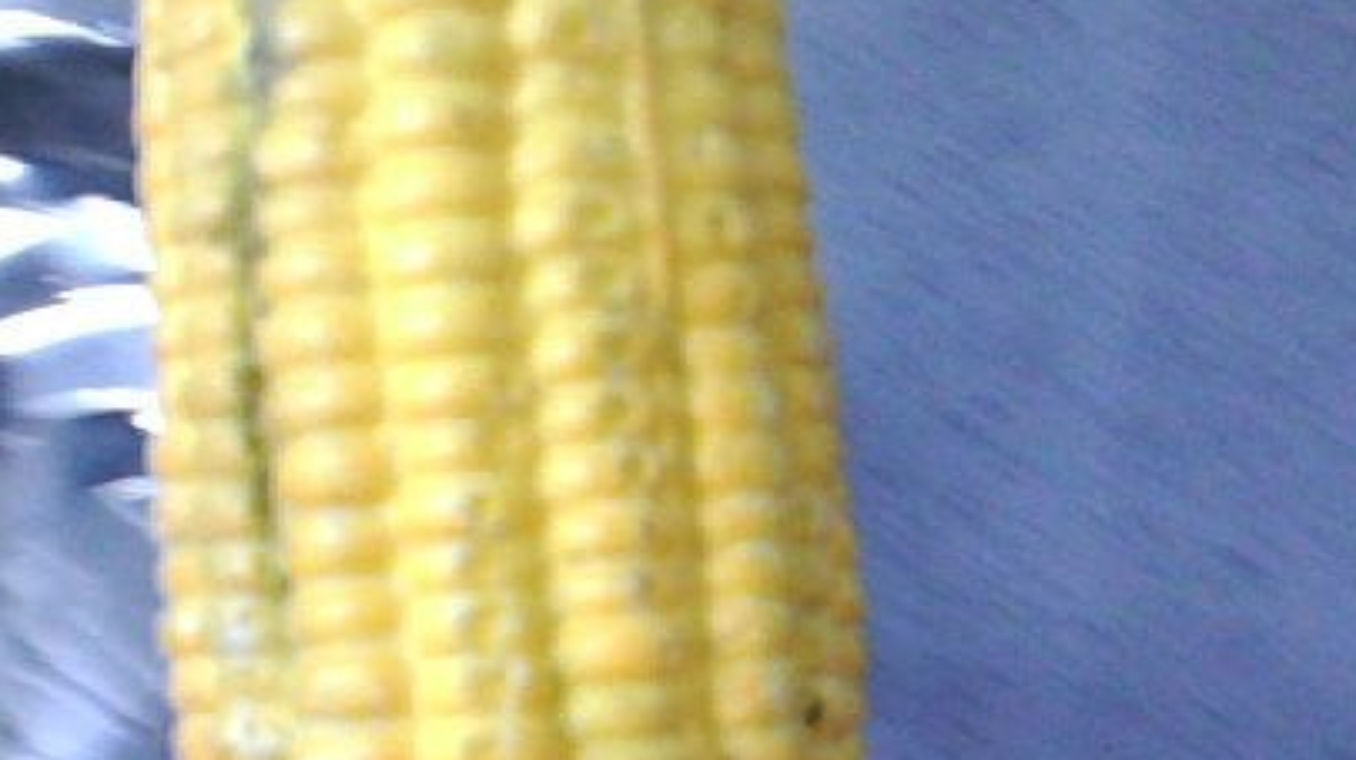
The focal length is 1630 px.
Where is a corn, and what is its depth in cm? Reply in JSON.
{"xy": [517, 607], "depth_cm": 8.4}
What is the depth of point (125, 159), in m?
0.38
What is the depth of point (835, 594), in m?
0.09
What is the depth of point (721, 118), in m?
0.09
